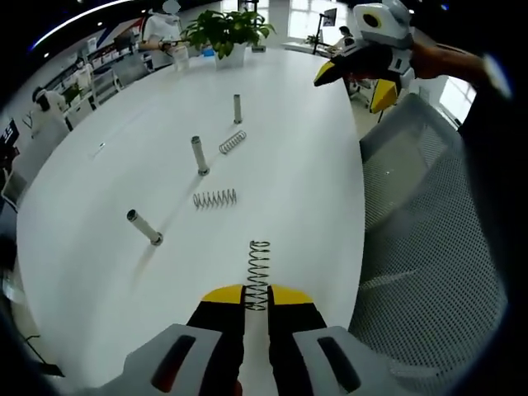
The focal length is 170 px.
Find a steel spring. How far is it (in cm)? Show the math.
Position in the image: (217, 198)
Edge pixels: (194, 201), (236, 196)
Apparent size = √((236 - 194)² + (201 - 196)²) = 42 px
Real size ≈ 5.4 cm
Depth = focal length × real size / apparent size = 170 × 5.4 / 42 = 21.9 cm
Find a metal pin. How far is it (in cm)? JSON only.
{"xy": [157, 238], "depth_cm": 17.2}
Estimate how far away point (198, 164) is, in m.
0.218
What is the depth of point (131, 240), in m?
0.175
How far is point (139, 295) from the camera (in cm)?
14.1
